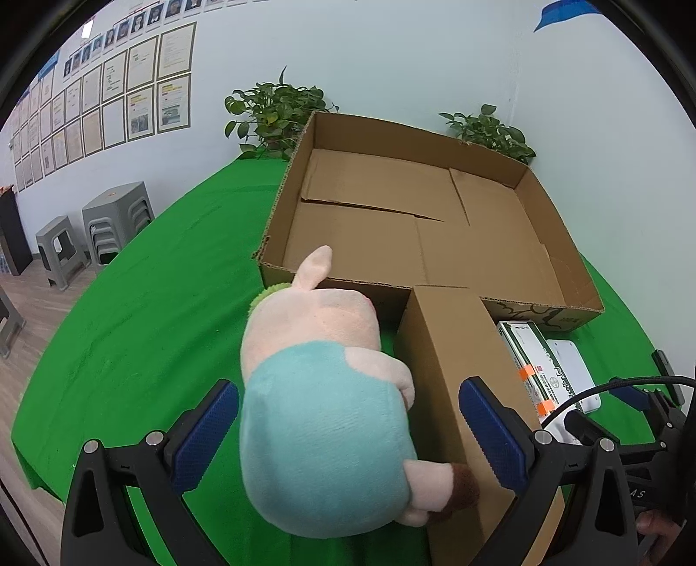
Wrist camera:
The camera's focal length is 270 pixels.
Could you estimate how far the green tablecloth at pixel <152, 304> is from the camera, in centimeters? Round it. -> 30
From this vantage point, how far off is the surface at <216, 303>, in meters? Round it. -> 0.32
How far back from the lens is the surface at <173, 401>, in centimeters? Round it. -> 21
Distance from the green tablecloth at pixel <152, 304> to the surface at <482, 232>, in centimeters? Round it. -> 53
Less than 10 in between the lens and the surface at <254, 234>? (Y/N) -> N.
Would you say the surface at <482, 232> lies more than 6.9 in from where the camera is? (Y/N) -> Y.
